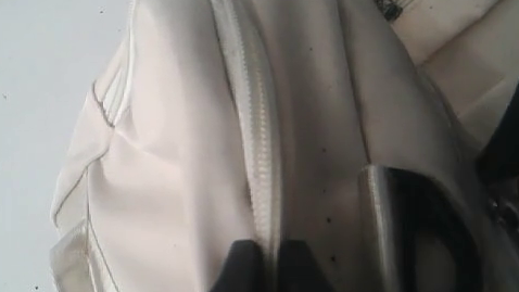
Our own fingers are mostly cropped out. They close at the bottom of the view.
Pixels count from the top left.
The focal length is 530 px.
In gripper coordinates, how is the bag at x=261, y=110 offset from the fingertips?
left 0.1 inches, up 1.3 inches, forward 0.9 inches
